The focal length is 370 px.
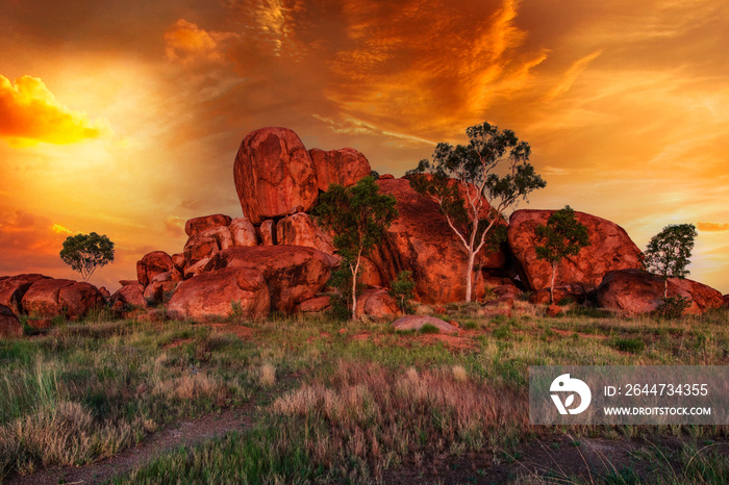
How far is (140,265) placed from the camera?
50.6 m

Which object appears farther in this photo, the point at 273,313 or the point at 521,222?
the point at 521,222

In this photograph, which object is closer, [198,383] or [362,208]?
[198,383]

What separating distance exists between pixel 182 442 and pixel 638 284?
2914 cm

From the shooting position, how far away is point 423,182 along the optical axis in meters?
34.9

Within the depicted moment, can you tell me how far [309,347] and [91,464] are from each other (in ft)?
27.0

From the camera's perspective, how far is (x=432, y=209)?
3797 centimetres

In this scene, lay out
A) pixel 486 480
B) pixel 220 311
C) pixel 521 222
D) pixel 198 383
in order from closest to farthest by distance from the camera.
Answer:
pixel 486 480 < pixel 198 383 < pixel 220 311 < pixel 521 222

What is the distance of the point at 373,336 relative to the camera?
14883mm

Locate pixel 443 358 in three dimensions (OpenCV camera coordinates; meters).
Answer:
(2.20, 3.25, 10.42)

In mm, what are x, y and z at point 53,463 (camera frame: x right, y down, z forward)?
(-3878, 2761, 4645)

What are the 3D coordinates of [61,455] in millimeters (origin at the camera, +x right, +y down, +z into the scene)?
(-3765, 2650, 4633)

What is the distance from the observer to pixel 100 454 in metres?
4.86

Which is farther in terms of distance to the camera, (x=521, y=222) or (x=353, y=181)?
(x=353, y=181)

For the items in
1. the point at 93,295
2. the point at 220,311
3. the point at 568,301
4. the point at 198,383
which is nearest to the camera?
the point at 198,383

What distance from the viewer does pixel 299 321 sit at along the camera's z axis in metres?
20.9

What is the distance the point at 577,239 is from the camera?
101ft

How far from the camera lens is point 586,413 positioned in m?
5.75

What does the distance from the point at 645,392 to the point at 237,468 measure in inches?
271

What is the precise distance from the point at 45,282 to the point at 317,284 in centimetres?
1729

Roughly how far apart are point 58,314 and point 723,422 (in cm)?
2803

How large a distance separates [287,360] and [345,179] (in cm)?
4378

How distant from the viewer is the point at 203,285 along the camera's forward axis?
71.4 ft
